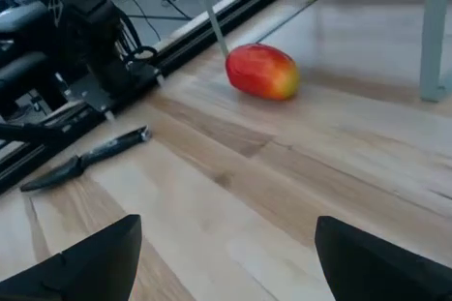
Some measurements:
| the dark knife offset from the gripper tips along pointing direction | 0.299 m. |
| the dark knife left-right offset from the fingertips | Left 0.184 m. |
